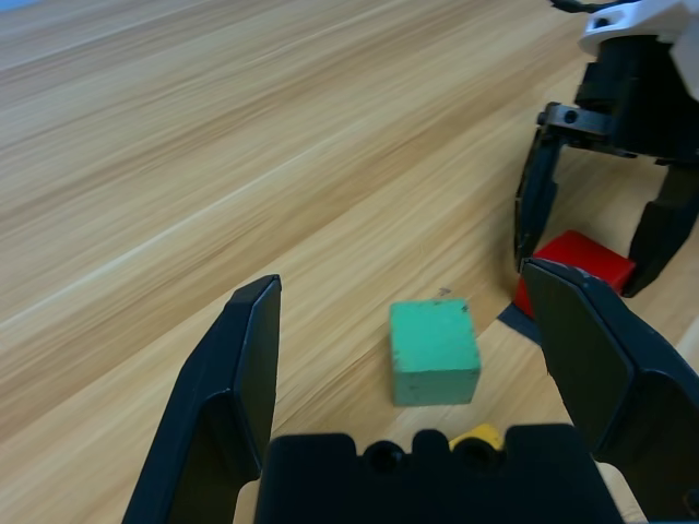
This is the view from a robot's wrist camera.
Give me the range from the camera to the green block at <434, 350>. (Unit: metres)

Roughly 0.205 metres from the viewpoint.

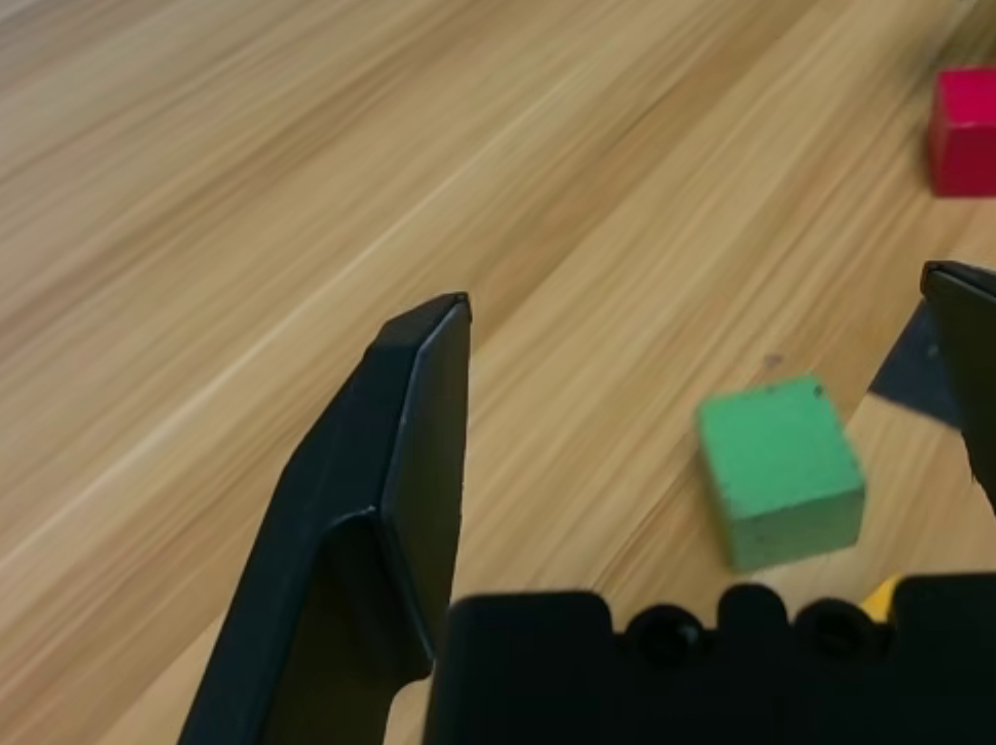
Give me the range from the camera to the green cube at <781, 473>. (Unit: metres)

Roughly 0.231 metres from the viewpoint.

